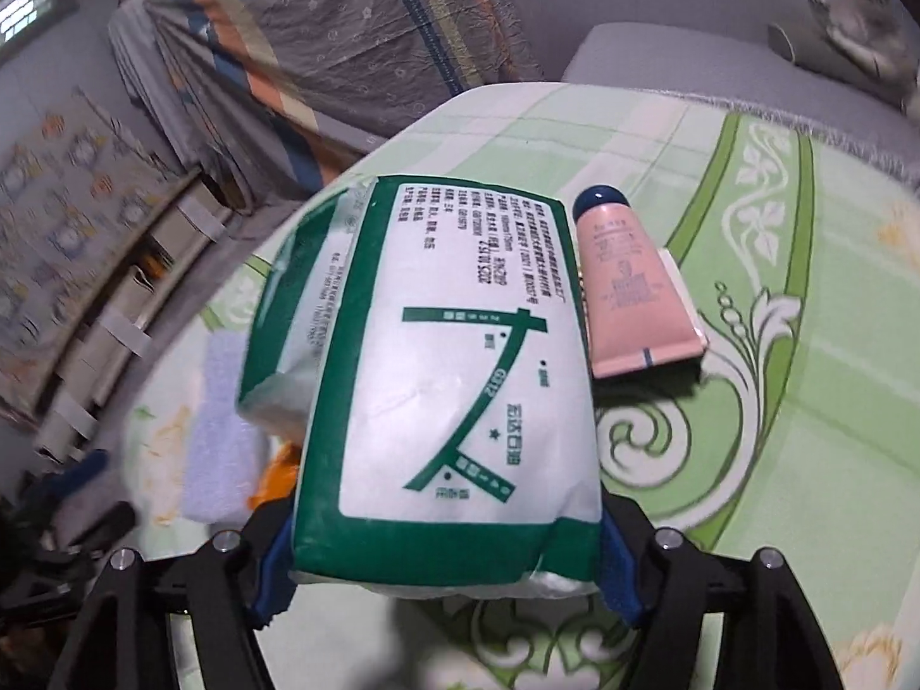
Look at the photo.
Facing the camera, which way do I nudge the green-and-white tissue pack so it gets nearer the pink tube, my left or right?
Left
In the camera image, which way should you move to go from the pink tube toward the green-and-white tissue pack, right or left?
Left
